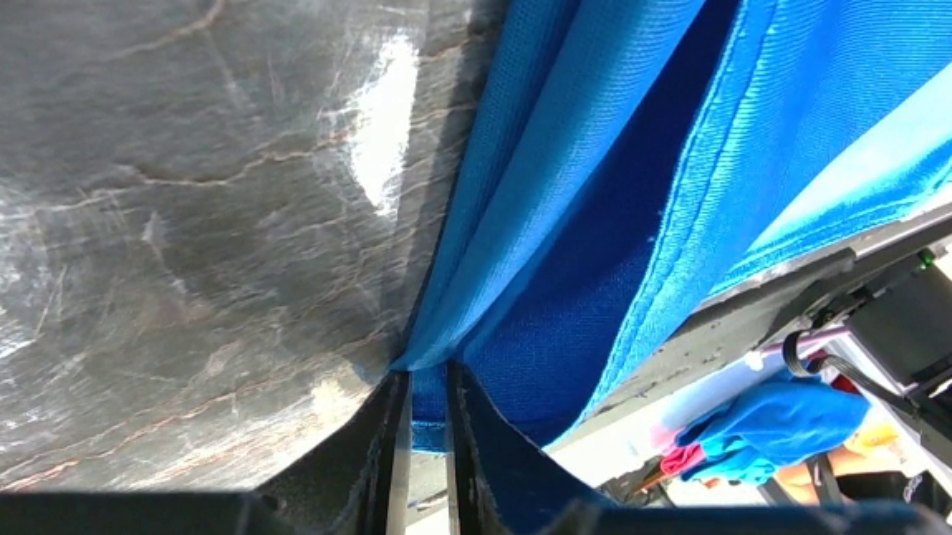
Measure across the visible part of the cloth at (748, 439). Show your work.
Actual size ≈ 23.9 cm
Endpoints: (684, 472), (843, 393)
Size in the image = √((843 − 684)² + (472 − 393)²) = 178 px
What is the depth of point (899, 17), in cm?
11.6
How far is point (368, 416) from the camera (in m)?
0.110
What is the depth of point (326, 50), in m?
0.065
